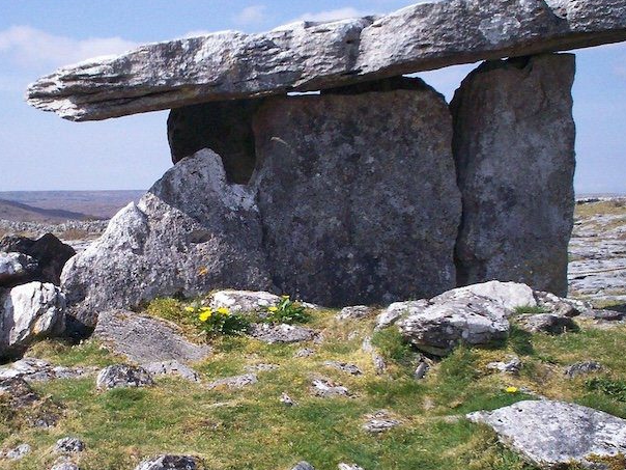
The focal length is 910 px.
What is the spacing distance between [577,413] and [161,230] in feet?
24.8

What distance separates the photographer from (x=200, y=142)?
16795mm

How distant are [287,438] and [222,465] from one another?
108 cm

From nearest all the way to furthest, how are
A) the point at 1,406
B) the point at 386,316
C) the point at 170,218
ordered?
the point at 1,406
the point at 386,316
the point at 170,218

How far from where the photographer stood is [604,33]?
14613 millimetres

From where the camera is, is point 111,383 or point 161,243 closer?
point 111,383

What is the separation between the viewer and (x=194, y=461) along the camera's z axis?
27.5 feet

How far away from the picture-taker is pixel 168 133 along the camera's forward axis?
55.3 feet

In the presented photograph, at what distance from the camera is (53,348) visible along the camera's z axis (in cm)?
1245

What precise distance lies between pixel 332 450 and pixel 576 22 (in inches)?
321

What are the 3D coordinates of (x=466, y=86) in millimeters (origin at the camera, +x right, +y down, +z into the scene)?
(2636, -2561, 16273)

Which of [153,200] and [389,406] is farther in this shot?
[153,200]

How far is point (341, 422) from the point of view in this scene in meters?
9.84

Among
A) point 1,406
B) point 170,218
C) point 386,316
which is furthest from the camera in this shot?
point 170,218

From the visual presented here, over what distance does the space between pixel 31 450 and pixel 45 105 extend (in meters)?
7.26

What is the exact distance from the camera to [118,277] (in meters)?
14.0

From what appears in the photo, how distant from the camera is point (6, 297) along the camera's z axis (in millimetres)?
13113

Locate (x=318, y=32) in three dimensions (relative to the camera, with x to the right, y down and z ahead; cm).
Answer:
(7, -310, 1422)

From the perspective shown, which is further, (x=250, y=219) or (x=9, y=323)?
(x=250, y=219)

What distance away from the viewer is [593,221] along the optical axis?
40.5 metres

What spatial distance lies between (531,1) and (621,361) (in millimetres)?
5762

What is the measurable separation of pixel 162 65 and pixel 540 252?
7.17 meters

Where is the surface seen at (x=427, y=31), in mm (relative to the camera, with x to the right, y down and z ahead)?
(1675, -3014, 13927)
